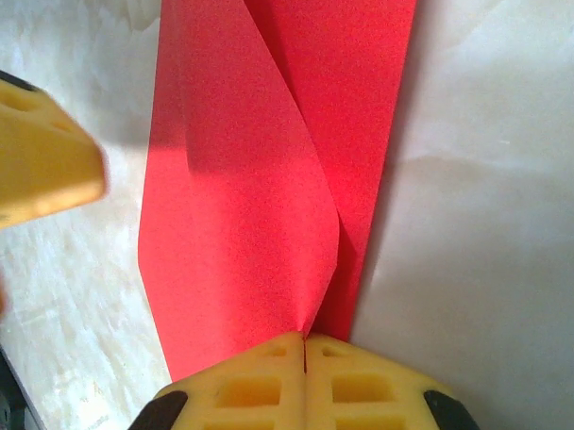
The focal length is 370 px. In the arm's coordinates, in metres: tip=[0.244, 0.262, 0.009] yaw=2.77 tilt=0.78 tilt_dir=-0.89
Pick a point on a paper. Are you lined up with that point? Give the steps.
Paper: pixel (244, 199)
Where the gripper would land if lowered vertically: (309, 349)
Gap right in the image ≈ -0.017 m
Gap up in the image ≈ 0.038 m
Image right, in the arm's axes = (cos(yaw), sin(yaw)) = (cos(2.77), sin(2.77)) = (-0.932, 0.363)
Image up, in the arm's axes = (-sin(yaw), cos(yaw)) = (-0.363, -0.932)
Move = gap right × image right + gap up × image up = -0.017 × (-0.932, 0.363) + 0.038 × (-0.363, -0.932) = (0.002, -0.042) m
Target = tip + move = (0.244, 0.262) + (0.002, -0.042) = (0.246, 0.220) m
Length of the move = √(0.002² + (-0.042)²) = 0.042 m
Lined up (within 0.02 m)? 0.042 ≥ 0.02, so no
